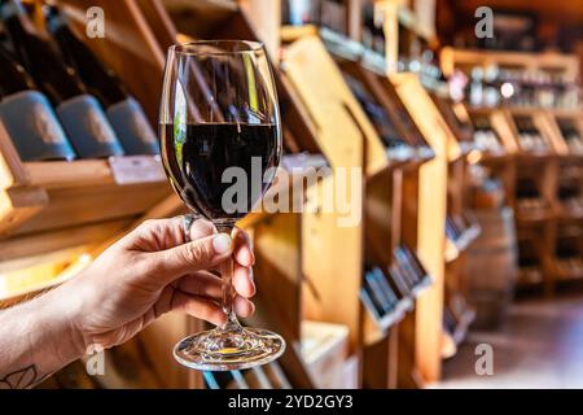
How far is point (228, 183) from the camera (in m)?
0.576
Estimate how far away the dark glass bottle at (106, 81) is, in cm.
111.5
